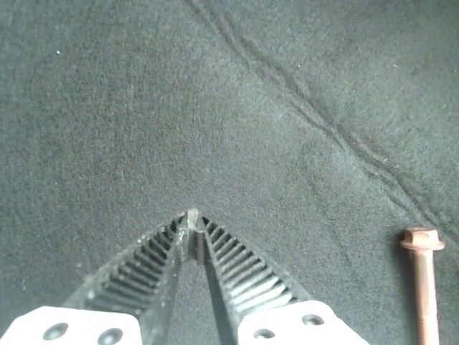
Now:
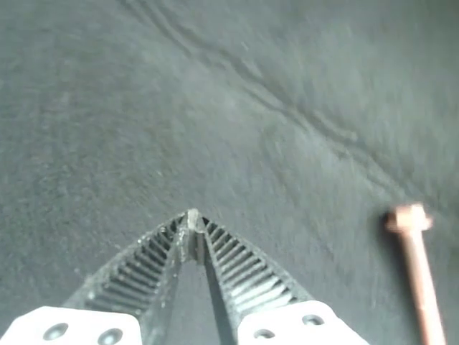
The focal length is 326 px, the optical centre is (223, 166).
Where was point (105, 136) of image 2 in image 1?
[164, 130]
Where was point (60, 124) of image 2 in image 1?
[127, 114]
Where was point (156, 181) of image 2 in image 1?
[204, 176]
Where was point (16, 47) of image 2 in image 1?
[93, 37]
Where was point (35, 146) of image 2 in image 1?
[103, 130]
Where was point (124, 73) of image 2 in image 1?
[187, 75]
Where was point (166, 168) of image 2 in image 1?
[214, 166]
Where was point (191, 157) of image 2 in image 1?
[238, 159]
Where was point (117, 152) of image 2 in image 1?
[173, 146]
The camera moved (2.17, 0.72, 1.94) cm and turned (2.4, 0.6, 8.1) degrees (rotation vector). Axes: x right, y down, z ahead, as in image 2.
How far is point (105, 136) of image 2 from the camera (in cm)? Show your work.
In image 1: (164, 130)
Lens distortion: small
Without the rotation = (164, 130) rotated by (-2.4, -0.6, -8.1) degrees = (157, 153)
Shift in x = 157 - 105 = 52 px
Pixels from centre = 157 - 223 = -66 px
Depth = (focal length * move right - pixels from centre * move ahead) / shift = (326 * 2.17 - (-66) * 1.94) / 52 = (707.42 - (-128.04)) / 52 = 835.46 / 52 = 16.1 cm
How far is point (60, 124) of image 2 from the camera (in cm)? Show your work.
In image 1: (127, 114)
Lens distortion: small
Without the rotation = (127, 114) rotated by (-2.4, -0.6, -8.1) degrees = (118, 142)
Shift in x = 118 - 60 = 58 px
Pixels from centre = 118 - 223 = -105 px
Depth = (focal length * move right - pixels from centre * move ahead) / shift = (326 * 2.17 - (-105) * 1.94) / 58 = (707.42 - (-203.7)) / 58 = 911.12 / 58 = 15.7 cm
